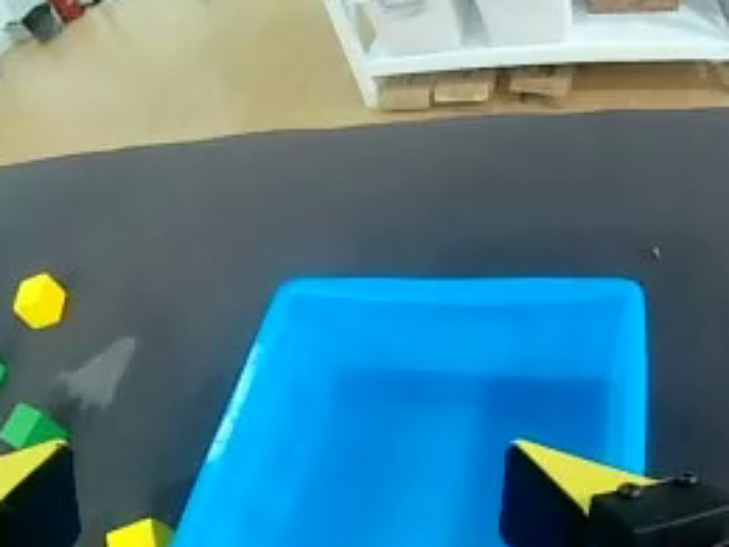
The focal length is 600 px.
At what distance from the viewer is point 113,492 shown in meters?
0.327

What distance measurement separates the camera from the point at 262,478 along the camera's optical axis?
0.261m

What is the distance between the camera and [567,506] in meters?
0.085

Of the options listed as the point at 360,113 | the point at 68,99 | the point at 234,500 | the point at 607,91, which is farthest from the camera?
the point at 68,99

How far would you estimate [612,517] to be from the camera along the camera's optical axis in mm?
73

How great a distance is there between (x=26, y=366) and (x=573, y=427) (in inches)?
16.12

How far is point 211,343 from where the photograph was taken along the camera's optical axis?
0.382m

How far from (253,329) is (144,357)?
0.284ft

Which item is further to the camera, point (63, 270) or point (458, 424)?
point (63, 270)

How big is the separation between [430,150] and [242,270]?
0.164 m

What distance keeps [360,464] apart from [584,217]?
0.198 meters

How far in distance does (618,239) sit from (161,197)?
0.385m

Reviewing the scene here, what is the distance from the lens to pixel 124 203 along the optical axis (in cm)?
52.8

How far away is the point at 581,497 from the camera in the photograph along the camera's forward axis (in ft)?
0.274

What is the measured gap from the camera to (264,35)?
2.388 m

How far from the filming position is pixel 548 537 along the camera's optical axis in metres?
0.090

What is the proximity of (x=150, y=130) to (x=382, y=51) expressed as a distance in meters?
1.058

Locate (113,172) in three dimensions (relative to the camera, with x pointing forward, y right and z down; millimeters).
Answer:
(576, -261, -105)

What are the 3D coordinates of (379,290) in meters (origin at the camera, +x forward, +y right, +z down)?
(0.269, 0.007, 0.008)

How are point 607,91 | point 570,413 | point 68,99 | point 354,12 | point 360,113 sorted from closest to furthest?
point 570,413
point 607,91
point 354,12
point 360,113
point 68,99

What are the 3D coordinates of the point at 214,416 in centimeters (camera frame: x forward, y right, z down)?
(34.3, -8.9, 8.7)

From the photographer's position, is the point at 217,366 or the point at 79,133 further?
the point at 79,133
